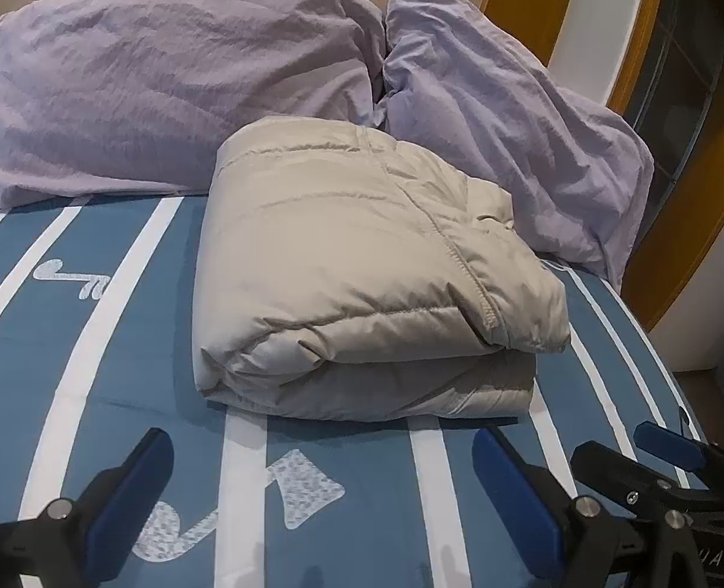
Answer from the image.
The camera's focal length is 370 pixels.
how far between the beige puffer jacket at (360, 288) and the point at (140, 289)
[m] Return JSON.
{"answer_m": 0.217}
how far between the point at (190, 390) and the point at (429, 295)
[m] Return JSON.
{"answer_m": 0.170}
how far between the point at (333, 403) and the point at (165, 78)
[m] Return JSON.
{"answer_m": 0.403}
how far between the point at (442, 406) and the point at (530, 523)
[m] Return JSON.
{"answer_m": 0.179}
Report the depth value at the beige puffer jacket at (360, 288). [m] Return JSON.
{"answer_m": 0.185}
